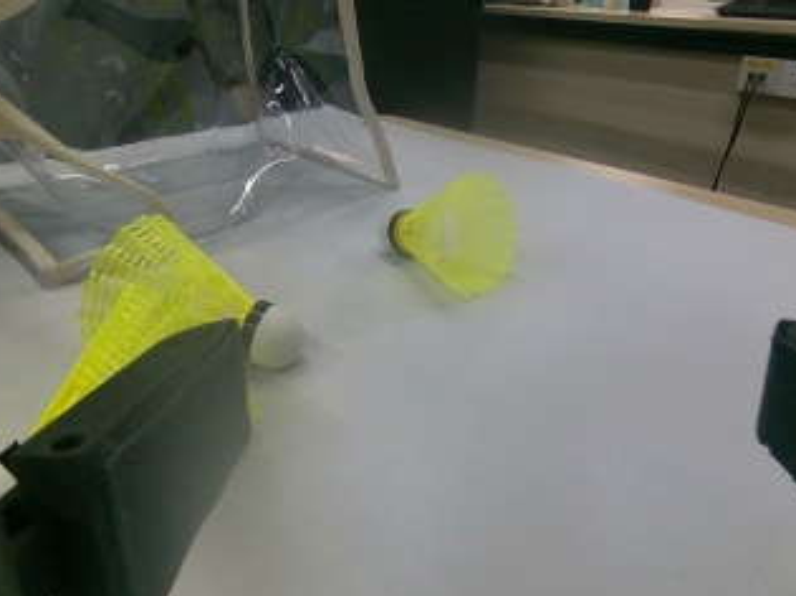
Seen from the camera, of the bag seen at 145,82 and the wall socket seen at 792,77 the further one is the wall socket.
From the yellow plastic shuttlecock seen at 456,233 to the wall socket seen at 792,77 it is 1.272 meters.
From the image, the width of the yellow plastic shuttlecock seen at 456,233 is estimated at 0.058 meters.
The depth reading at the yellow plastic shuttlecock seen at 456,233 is 0.323 meters.
